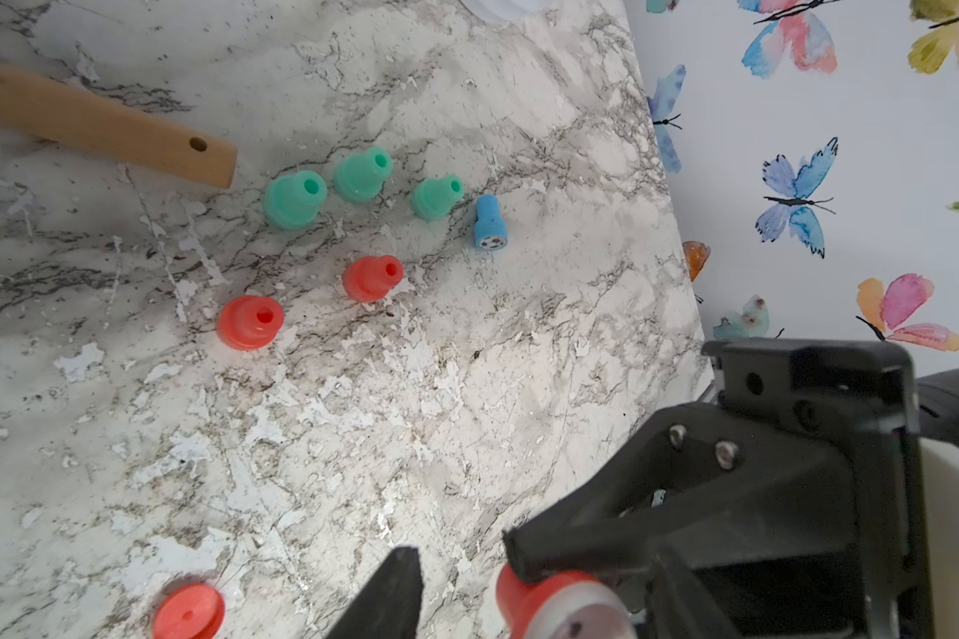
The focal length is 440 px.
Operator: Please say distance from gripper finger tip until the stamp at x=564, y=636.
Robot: around 1.4 cm
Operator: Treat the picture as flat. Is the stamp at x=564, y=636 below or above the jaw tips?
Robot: below
